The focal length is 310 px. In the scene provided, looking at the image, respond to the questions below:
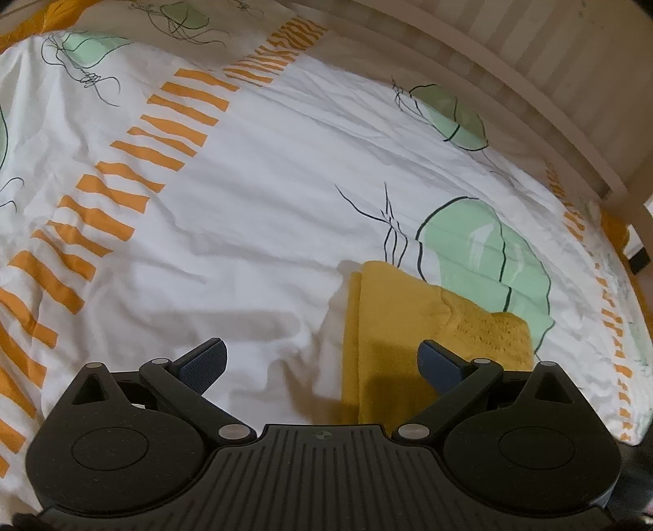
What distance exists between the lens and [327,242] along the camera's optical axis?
0.273 metres

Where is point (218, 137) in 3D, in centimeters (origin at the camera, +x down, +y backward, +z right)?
(-14.3, -28.6, -11.0)

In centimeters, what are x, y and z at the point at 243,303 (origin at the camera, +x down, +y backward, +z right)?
(2.1, -20.7, -5.5)

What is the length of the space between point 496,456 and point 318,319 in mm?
183

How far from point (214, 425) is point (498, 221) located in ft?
1.388

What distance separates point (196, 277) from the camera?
20.2cm

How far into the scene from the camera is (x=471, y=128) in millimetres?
606

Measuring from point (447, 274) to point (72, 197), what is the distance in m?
0.382

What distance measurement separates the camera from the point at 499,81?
708 mm

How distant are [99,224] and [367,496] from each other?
0.838ft

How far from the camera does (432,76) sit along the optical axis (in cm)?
66.2

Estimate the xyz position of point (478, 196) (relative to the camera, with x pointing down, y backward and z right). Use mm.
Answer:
(-119, -420, 244)

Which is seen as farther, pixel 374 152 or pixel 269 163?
pixel 374 152

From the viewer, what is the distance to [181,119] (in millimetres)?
277

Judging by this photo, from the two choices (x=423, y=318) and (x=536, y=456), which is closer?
(x=536, y=456)

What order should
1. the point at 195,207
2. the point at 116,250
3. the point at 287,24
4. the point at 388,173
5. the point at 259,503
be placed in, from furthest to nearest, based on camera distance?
the point at 287,24
the point at 388,173
the point at 195,207
the point at 116,250
the point at 259,503

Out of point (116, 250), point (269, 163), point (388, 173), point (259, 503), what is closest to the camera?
point (259, 503)

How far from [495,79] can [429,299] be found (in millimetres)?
909

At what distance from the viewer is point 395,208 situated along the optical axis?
335 millimetres

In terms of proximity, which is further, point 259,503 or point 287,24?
point 287,24

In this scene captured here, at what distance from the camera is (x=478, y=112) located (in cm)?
67.1

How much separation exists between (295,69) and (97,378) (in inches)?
22.28

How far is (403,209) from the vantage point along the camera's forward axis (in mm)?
337
